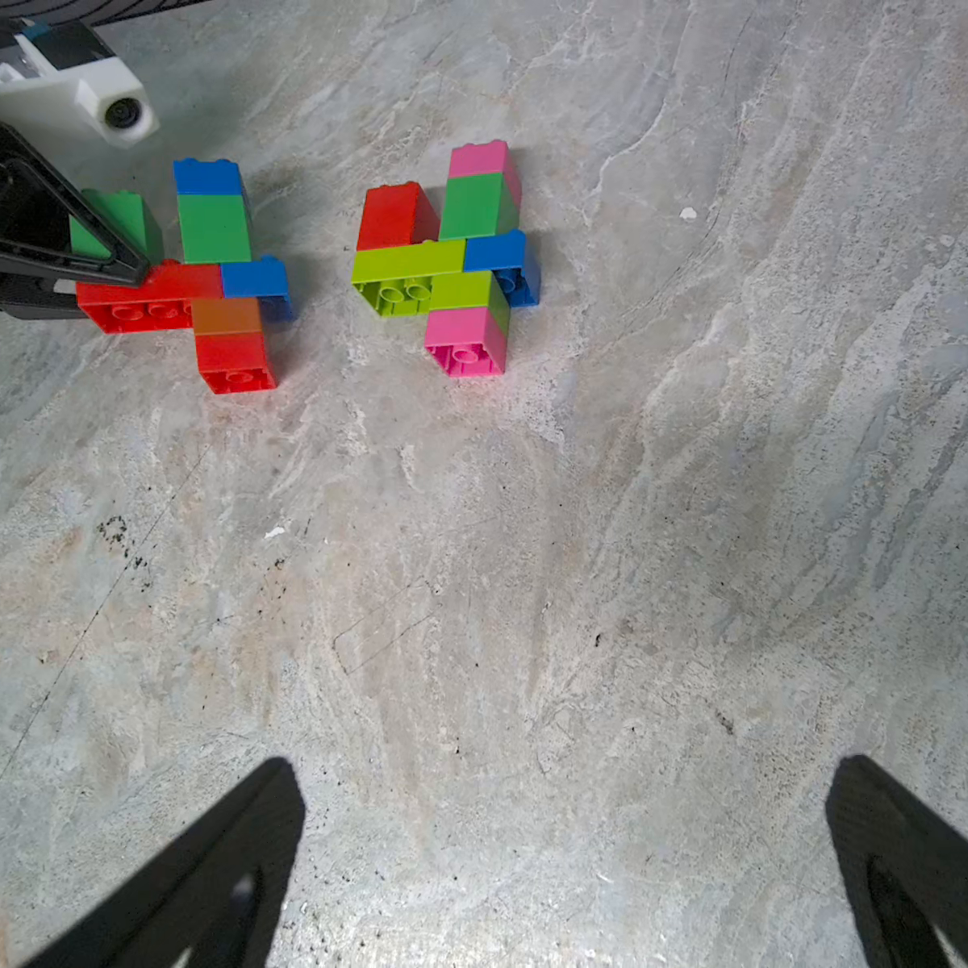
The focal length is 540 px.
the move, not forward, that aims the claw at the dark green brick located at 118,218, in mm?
Left by 234 mm and up by 74 mm.

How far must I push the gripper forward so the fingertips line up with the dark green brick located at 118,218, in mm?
Approx. 253 mm.

